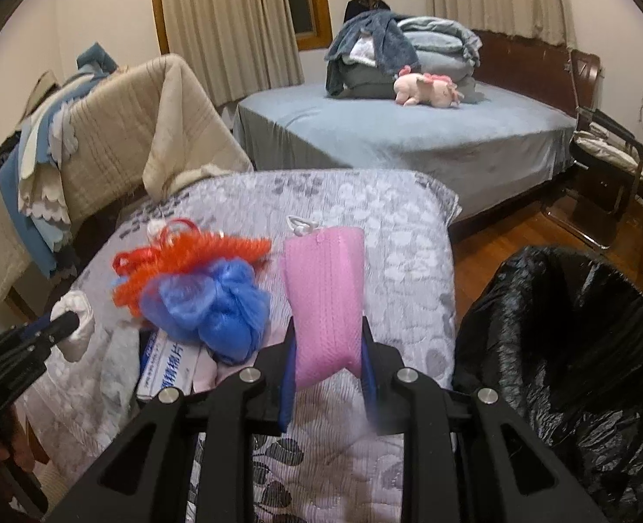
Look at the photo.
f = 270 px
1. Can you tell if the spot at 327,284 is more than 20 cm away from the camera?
no
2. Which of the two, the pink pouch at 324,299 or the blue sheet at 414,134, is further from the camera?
The blue sheet, I'd say.
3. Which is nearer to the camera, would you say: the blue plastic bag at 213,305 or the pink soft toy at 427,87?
The blue plastic bag is closer to the camera.
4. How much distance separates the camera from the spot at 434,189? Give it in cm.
37.8 cm from the camera.
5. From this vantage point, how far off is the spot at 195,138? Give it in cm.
Estimated at 52.6 cm.
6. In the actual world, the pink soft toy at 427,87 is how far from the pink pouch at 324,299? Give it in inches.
Around 46.2 in.
